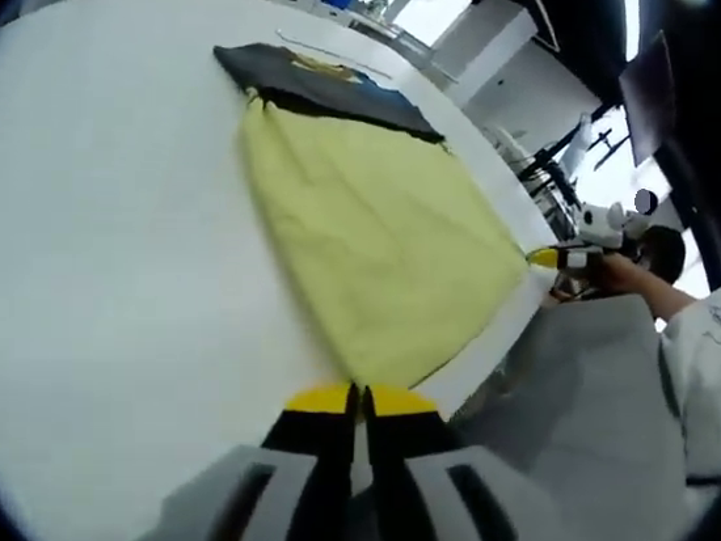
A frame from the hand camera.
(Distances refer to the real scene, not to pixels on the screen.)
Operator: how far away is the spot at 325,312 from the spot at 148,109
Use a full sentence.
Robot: distance from the spot at 148,109 to the spot at 325,312 is roughly 0.205 meters
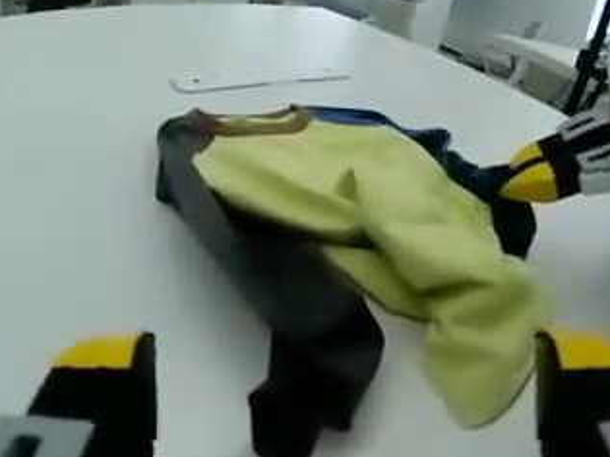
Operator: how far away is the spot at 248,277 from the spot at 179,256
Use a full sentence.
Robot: distance from the spot at 179,256 to the spot at 248,277 is roughly 0.082 meters
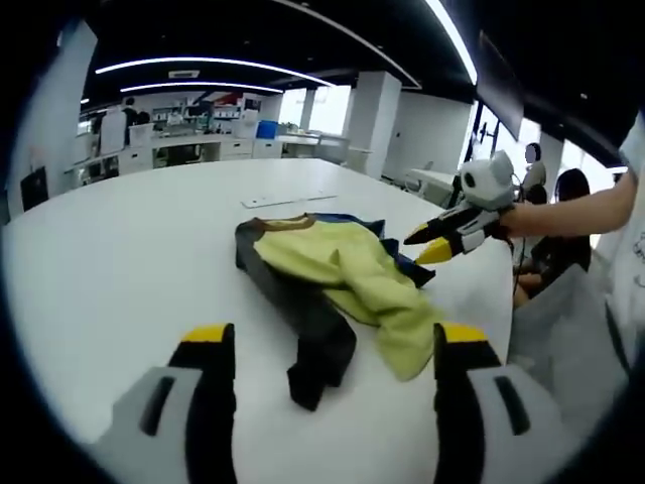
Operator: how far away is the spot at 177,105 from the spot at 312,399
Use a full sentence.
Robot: distance from the spot at 312,399 to the spot at 177,105 is roughly 6.930 meters
